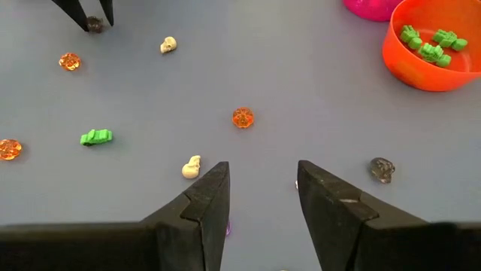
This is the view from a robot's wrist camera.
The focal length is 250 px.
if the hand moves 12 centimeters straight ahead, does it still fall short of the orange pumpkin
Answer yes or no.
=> yes
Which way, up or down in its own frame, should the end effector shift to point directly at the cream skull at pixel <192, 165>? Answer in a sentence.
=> For pointing at the cream skull at pixel <192, 165>, the required vertical shift in gripper coordinates is down.
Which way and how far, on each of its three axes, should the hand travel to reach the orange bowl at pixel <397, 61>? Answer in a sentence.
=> From the current fingertip position, the orange bowl is reached by moving 16.3 centimeters right, 3.7 centimeters up and 18.1 centimeters forward.
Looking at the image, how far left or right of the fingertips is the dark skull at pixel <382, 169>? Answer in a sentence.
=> Compared with the fingertips, the dark skull at pixel <382, 169> sits off to the side by 12.4 centimeters right.
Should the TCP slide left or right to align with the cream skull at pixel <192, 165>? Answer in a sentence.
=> The lateral correction needed for the cream skull at pixel <192, 165> is to the left.
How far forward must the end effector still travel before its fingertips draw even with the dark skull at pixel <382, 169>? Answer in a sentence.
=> For the fingertips to be even with the dark skull at pixel <382, 169>, the arm must advance 10.7 centimeters.
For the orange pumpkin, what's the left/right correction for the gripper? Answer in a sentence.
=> The lateral offset of the orange pumpkin from the gripper fingertips is 0.6 centimeters left.
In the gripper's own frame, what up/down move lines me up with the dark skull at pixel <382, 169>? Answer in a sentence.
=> For the arm to point straight at the dark skull at pixel <382, 169>, its up/down shift in the end effector's frame is 5.6 centimeters down.
